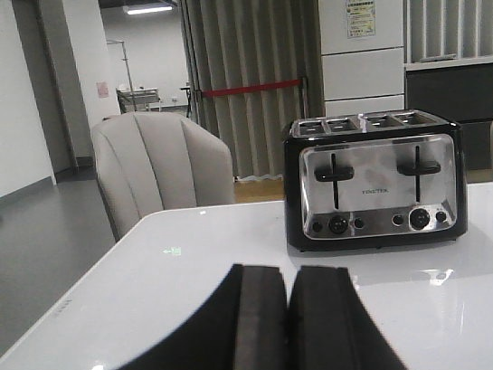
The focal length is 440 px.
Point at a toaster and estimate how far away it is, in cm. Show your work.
Position in the image: (374, 180)
Endpoints: (284, 185), (464, 173)
Apparent size = √((464 − 284)² + (185 − 173)²) = 180 px
Actual size ≈ 24.9 cm
Distance = focal length × actual size / apparent size = 440 × 24.9 / 180 = 60.9 cm
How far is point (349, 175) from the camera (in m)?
0.61
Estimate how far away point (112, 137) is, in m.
1.49
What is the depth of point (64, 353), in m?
0.48
